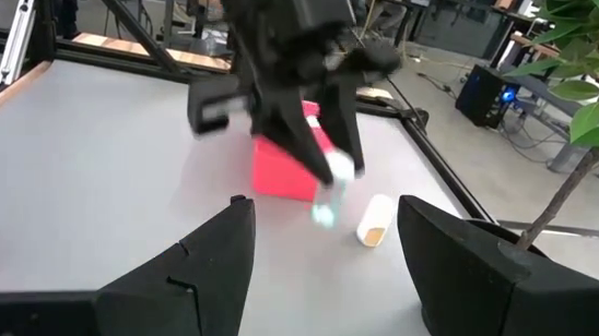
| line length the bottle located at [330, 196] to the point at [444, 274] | 0.21 m |
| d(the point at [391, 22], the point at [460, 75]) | 1.14 m |
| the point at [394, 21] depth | 4.49 m |
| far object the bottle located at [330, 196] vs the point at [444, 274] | The bottle located at [330, 196] |
